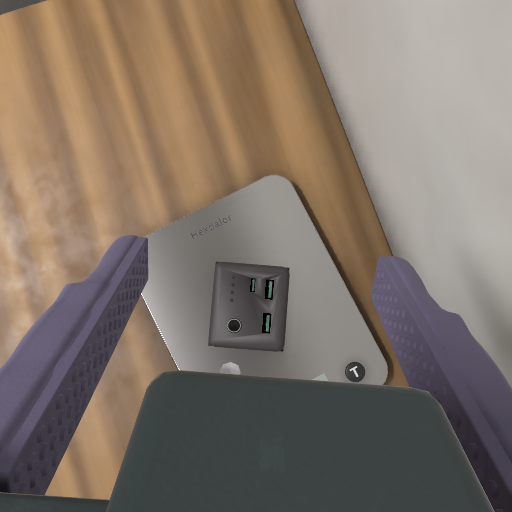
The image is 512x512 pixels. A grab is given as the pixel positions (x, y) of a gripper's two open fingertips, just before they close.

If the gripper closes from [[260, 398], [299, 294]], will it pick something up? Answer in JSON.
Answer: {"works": false, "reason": "slips"}

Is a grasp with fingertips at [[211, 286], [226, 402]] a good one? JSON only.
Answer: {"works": false, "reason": "finger_hits_object"}

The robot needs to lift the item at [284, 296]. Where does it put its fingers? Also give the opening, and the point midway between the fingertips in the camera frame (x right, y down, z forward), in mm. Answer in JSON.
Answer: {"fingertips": [[197, 302], [300, 310]], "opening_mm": 73, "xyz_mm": [-5, 36, 333]}

